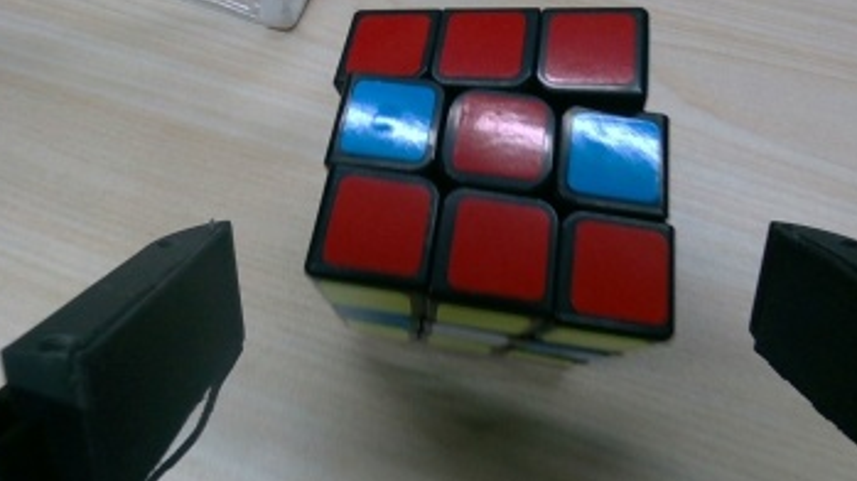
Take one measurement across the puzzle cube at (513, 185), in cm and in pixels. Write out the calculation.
Real span ≈ 5.4 cm
Edge pixels: (327, 185), (666, 185)
Apparent span = 666 − 327 = 339 px
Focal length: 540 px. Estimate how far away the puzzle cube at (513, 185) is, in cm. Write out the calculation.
Distance = focal length × real span ÷ apparent span = 540 × 5.4 ÷ 339 = 8.6 cm
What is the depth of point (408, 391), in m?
0.131
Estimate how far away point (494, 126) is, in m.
0.089
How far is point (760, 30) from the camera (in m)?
0.171
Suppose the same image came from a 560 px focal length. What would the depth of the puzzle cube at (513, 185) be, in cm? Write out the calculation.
Distance = focal length × real span ÷ apparent span = 560 × 5.4 ÷ 339 = 8.9 cm
